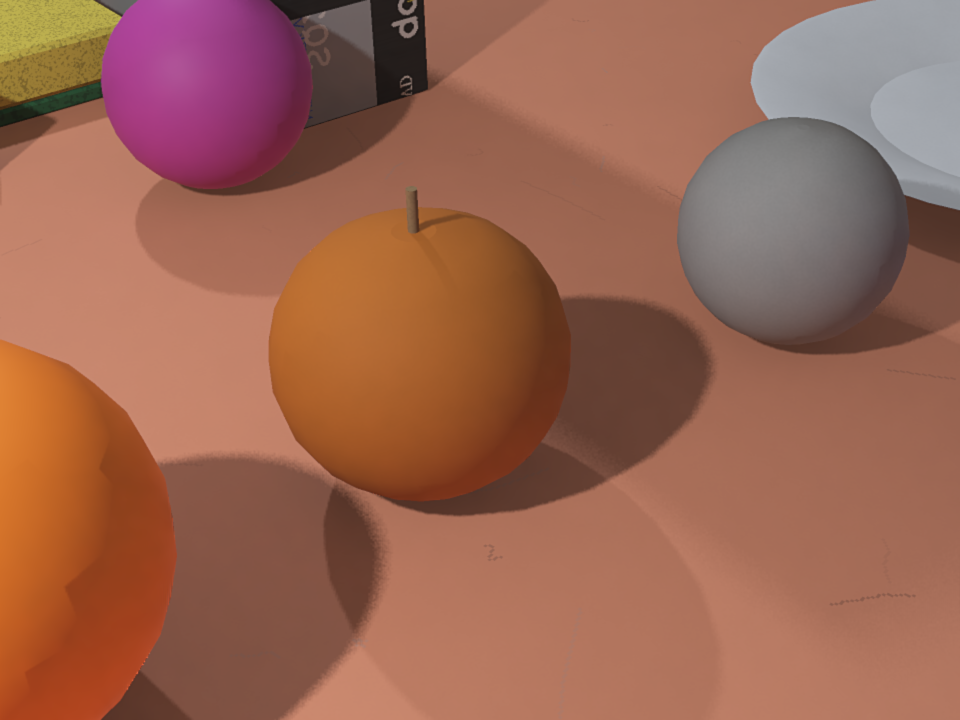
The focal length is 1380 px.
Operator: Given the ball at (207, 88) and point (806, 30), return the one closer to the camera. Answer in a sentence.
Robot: Of point (806, 30) and the ball at (207, 88), the one nearer the lens is the ball at (207, 88).
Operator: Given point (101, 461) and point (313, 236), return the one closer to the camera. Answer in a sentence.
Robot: Of point (313, 236) and point (101, 461), the one nearer the lens is point (101, 461).
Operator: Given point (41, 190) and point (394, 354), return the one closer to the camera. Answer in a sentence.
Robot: Of point (394, 354) and point (41, 190), the one nearer the lens is point (394, 354).
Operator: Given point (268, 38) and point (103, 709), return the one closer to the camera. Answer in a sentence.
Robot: Of point (103, 709) and point (268, 38), the one nearer the lens is point (103, 709).
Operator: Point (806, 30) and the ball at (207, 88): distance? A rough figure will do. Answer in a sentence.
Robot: From point (806, 30) to the ball at (207, 88) it is 237 millimetres.
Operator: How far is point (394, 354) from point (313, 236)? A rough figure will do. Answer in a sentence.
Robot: The estimated distance from point (313, 236) to point (394, 354) is 155 millimetres.
